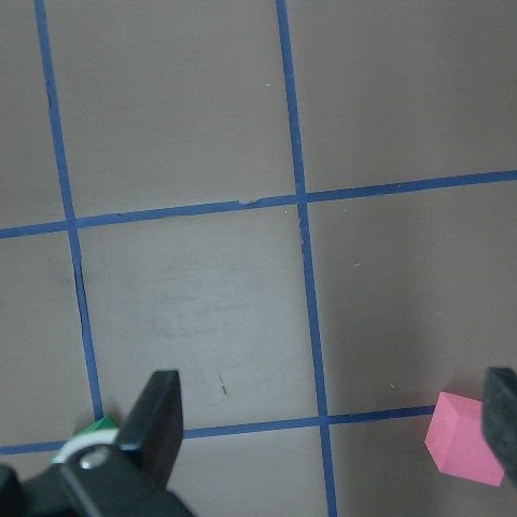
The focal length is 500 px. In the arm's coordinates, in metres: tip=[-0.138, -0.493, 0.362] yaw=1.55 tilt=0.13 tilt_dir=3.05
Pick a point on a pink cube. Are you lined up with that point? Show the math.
Pink cube: pixel (457, 446)
Spot straight below the gripper: (312, 266)
Offset right in the image ≈ 0.132 m
Offset up in the image ≈ -0.166 m
Image right, in the arm's axes = (cos(yaw), sin(yaw)) = (cos(1.55), sin(1.55)) = (0.021, 1.000)
Image up, in the arm's axes = (-sin(yaw), cos(yaw)) = (-1.000, 0.021)
Move = offset right × image right + offset up × image up = 0.132 × (0.021, 1.000) + (-0.166) × (-1.000, 0.021) = (0.169, 0.129) m
Target = tip + move = (-0.138, -0.493) + (0.169, 0.129) = (0.031, -0.364) m
Distance to move = √(0.169² + 0.129²) = 0.213 m
Lined up (within 0.02 m)? 0.213 ≥ 0.02, so no
